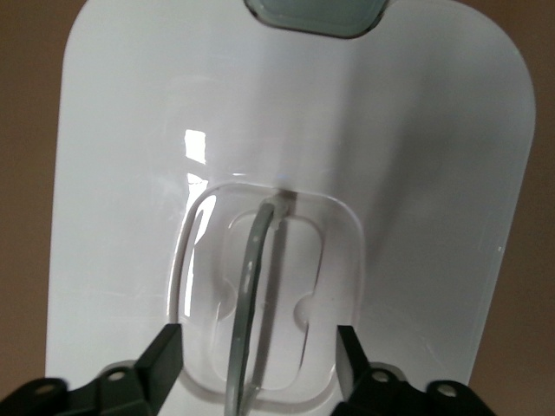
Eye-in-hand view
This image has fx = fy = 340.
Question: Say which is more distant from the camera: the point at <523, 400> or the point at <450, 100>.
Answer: The point at <523, 400>

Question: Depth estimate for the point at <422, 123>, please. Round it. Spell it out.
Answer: Sixteen centimetres

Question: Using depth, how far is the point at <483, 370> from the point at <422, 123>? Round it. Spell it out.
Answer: Fourteen centimetres

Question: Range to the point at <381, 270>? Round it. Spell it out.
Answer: Seventeen centimetres

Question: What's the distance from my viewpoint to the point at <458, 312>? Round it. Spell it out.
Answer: Seventeen centimetres

